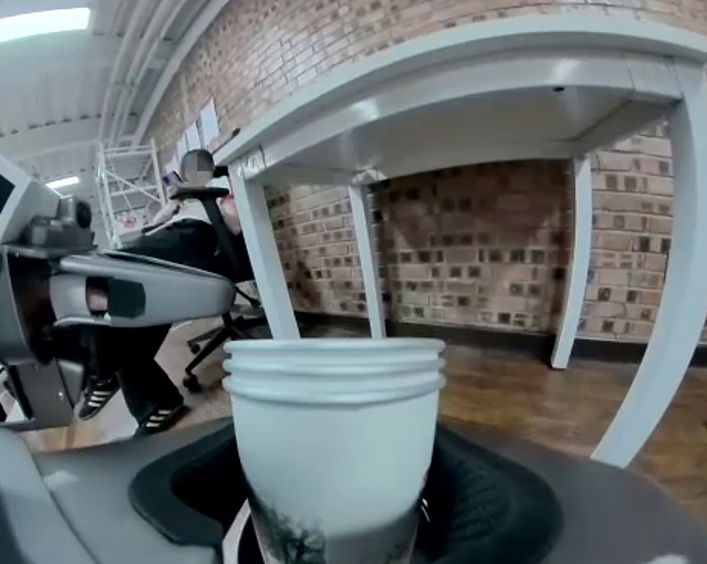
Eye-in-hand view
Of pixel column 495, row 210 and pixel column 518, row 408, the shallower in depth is pixel column 518, row 408.
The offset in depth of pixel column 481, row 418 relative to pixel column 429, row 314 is -14.7 inches.
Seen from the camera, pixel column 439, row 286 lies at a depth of 32.1 inches.
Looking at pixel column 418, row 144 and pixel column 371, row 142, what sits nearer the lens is pixel column 371, row 142.
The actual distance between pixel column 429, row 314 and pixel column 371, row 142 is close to 26.3 inches.
